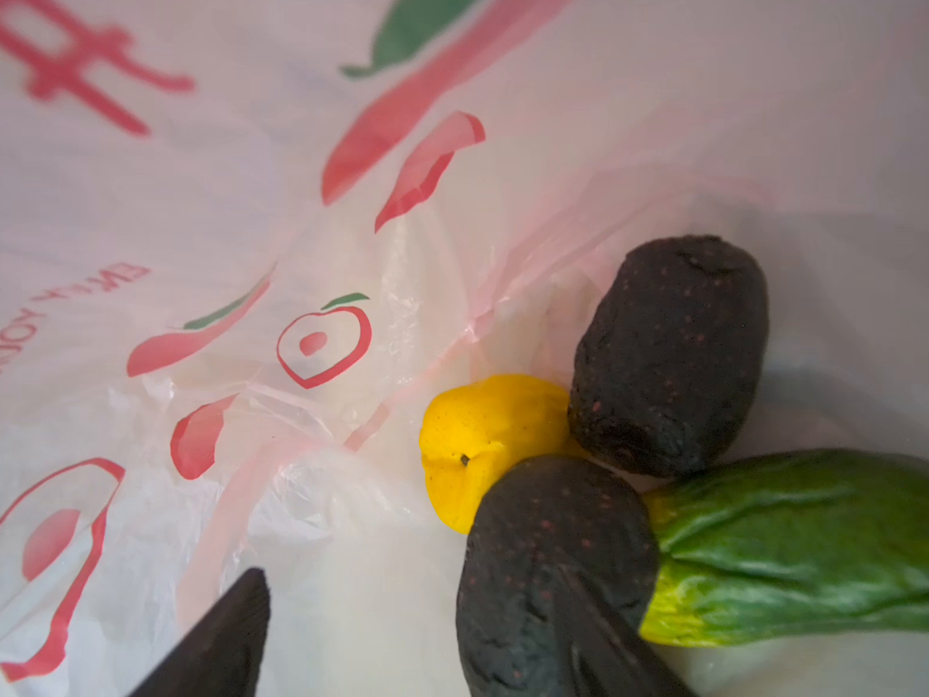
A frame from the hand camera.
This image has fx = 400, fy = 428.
Question: Along the direction of approach, how far does the long green fruit at pixel (811, 538) lie ahead of the tips (millimeters)? Digits only.
Answer: 14

Question: how far ahead along the gripper direction is the lemon at pixel (479, 441)
Use millimeters. Digits only.
Answer: 76

Question: what sideways move puts the gripper in line with the long green fruit at pixel (811, 538) (millimeters)?
Answer: right: 108

Question: Which side of the fingers is the lemon at pixel (479, 441) on, and how far over (millimeters)?
Answer: right: 28

